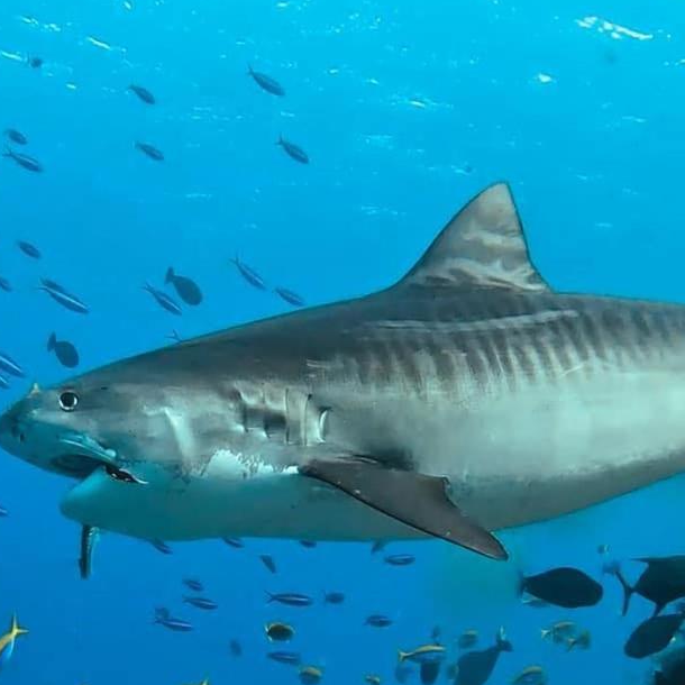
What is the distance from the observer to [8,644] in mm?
7723

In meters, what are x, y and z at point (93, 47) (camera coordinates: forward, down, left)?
(36.72, -10.72, 9.09)

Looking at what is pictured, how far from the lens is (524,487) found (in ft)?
15.1

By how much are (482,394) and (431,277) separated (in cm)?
119

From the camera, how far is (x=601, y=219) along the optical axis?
41386 mm

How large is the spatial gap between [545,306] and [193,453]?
2190mm

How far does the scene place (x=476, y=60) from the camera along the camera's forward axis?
33840 millimetres

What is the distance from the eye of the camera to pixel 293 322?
4673mm

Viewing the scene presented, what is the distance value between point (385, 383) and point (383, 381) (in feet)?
0.05

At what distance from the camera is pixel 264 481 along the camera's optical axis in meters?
3.98

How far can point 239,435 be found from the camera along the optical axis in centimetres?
392

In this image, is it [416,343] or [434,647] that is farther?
[434,647]

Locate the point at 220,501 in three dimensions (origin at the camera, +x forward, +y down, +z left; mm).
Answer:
(3960, 643, 490)

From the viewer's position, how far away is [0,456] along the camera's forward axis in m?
79.4

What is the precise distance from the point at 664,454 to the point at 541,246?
3946cm

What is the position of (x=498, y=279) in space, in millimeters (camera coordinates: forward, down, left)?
(5526, -346, -865)

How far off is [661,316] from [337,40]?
30.3 m

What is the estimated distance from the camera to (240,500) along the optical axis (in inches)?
158

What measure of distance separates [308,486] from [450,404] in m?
0.79
